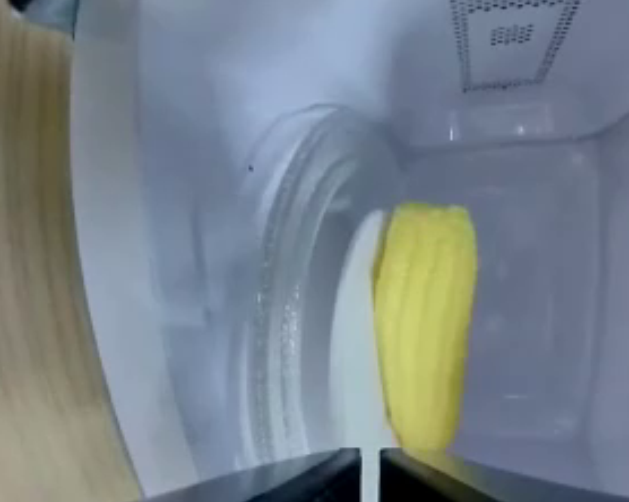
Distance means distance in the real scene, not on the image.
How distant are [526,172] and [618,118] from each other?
0.259ft

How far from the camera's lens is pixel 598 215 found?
21.4cm

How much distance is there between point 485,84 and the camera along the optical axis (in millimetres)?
182

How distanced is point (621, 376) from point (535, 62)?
228 mm

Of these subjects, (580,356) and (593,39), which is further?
(580,356)

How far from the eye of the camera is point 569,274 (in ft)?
0.748

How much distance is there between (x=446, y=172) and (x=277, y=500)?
251mm

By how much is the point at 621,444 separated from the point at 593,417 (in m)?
0.046

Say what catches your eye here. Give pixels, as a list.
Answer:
- yellow corn (424,324)

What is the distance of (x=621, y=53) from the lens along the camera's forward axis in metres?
0.115

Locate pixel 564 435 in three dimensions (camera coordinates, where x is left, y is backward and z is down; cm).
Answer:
(-23.0, -23.9, 17.1)

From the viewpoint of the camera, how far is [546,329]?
0.241m

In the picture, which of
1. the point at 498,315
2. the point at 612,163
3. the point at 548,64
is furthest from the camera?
the point at 498,315

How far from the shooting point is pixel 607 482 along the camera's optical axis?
0.582 feet

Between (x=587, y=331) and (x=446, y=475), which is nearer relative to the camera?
(x=446, y=475)

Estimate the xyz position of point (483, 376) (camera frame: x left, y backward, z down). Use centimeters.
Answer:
(-15.0, -26.9, 11.2)

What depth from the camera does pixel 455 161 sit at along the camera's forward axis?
0.251m

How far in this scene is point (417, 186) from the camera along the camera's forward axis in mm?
265
